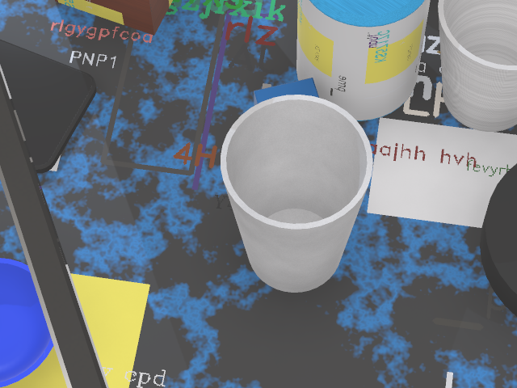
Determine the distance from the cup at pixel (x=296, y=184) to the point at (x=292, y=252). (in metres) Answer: 0.07 meters
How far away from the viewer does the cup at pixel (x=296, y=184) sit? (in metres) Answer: 0.79 meters
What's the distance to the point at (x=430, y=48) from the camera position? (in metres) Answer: 0.86 meters
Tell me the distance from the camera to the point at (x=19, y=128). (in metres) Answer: 0.34 meters
